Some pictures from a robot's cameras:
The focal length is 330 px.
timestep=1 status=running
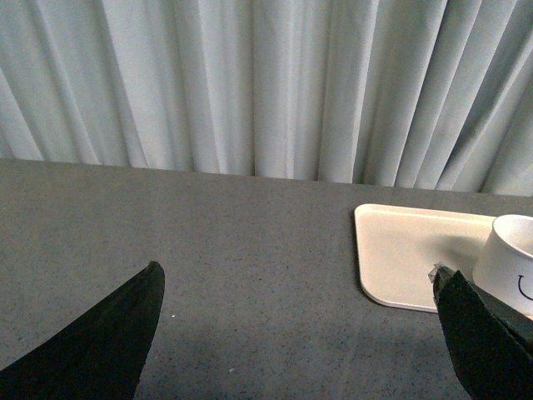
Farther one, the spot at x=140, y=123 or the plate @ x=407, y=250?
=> spot at x=140, y=123
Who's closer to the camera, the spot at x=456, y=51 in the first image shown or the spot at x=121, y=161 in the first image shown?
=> spot at x=456, y=51 in the first image shown
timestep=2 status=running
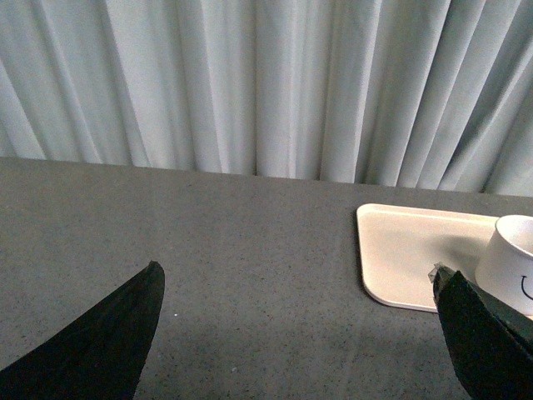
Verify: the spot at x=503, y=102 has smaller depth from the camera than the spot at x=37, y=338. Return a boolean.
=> False
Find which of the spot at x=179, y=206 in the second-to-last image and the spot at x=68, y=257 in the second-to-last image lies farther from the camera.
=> spot at x=179, y=206 in the second-to-last image
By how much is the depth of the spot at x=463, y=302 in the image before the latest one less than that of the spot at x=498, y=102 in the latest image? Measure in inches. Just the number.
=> 17.7
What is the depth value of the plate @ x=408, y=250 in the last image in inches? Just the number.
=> 19.0
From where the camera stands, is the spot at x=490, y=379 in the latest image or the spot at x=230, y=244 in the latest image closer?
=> spot at x=490, y=379 in the latest image
